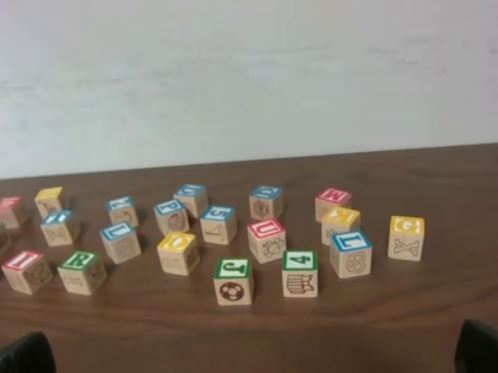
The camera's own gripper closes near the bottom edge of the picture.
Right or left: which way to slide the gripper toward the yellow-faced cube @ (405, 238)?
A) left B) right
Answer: B
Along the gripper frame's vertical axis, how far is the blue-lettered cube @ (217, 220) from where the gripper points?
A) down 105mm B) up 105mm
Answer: A
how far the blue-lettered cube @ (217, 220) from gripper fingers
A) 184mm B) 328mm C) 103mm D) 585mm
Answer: B
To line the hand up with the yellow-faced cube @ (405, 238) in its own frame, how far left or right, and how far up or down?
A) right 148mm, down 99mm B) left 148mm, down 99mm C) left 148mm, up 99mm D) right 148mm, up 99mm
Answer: A
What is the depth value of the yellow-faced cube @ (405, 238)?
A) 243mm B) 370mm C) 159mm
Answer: B
